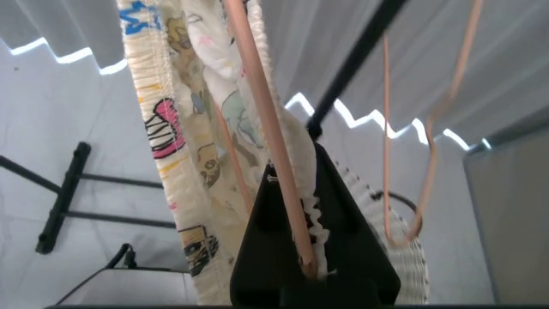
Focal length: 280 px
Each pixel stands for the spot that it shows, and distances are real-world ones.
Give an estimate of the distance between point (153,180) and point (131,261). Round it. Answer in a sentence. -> I'd say 31 cm.
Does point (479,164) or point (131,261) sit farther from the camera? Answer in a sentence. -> Point (479,164) is further.
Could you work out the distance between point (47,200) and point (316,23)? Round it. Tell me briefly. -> approx 112 cm
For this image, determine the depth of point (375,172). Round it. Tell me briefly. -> 131 cm from the camera.
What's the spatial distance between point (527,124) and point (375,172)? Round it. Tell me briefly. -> Approximately 65 cm.
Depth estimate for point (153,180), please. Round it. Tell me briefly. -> About 108 cm.
